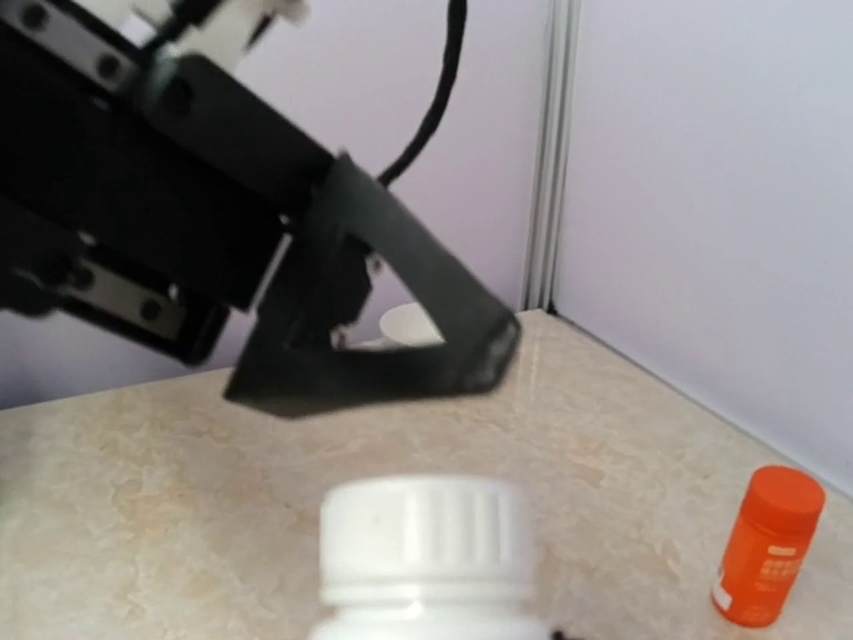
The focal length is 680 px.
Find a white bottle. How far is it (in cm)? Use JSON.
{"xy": [428, 559], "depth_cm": 7.7}
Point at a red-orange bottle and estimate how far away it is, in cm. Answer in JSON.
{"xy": [783, 500], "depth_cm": 39.4}
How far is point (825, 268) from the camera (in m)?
0.593
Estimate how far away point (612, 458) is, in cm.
61.9
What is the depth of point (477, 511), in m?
0.082
